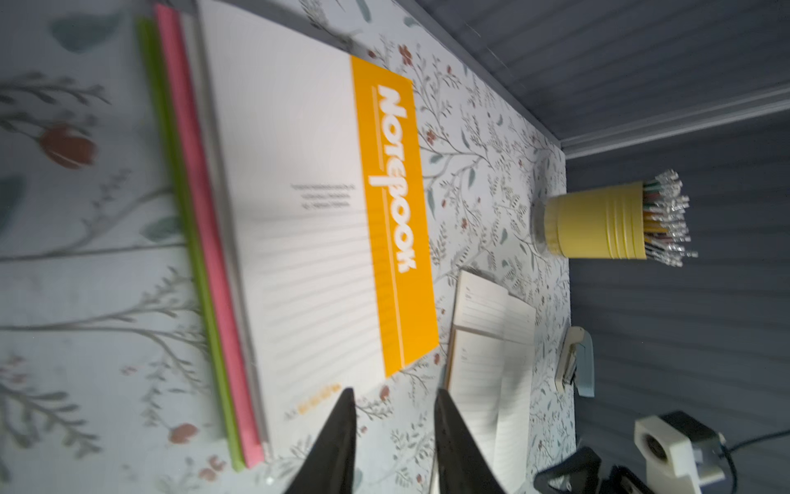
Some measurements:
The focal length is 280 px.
**sideways and vertical correction to aim the gripper at the notebook located at 317,122? Roughly is fine.**
Left by 44 millimeters and up by 76 millimeters

**Quick check: fingertips to the notebook located at 317,122, along the approach axis, how far? Roughly is fine.**
108 millimeters

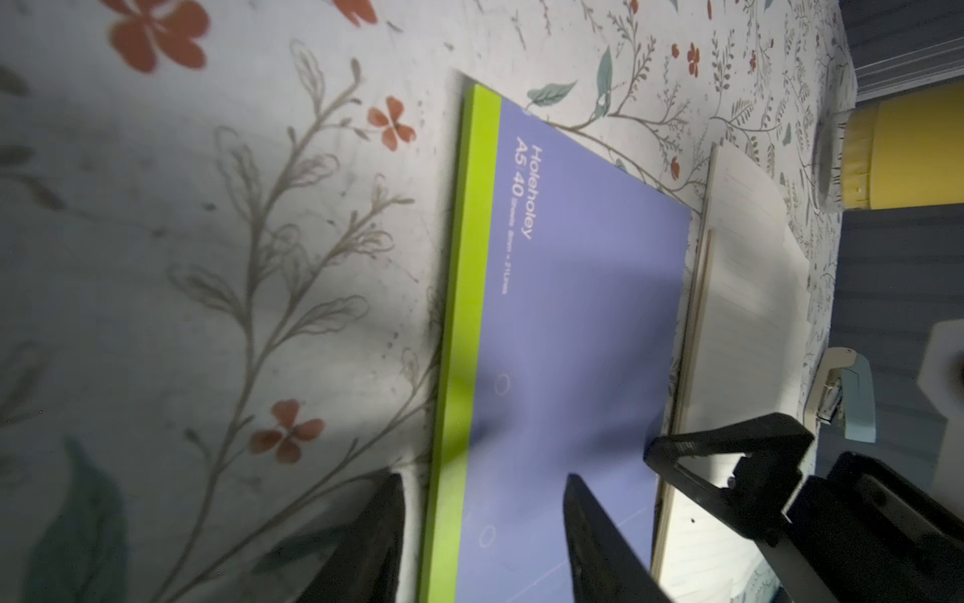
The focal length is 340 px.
**sideways and vertical correction to aim the gripper at the notebook located at 570,239? Roughly is fine.**
Right by 34 millimeters and up by 49 millimeters

**Quick check: fingertips to the notebook located at 570,239, along the approach axis, how far? Roughly is fine.**
64 millimeters

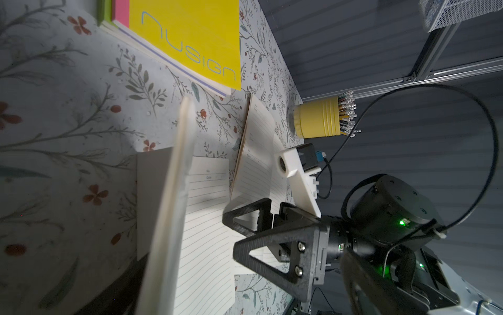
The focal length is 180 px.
**sideways and vertical correction to aim the gripper at the notebook located at 184,35? Roughly is fine.**
Left by 69 millimeters and up by 111 millimeters

**Quick check: fingertips to the notebook located at 184,35, along the approach axis, how far? Roughly is fine.**
153 millimeters

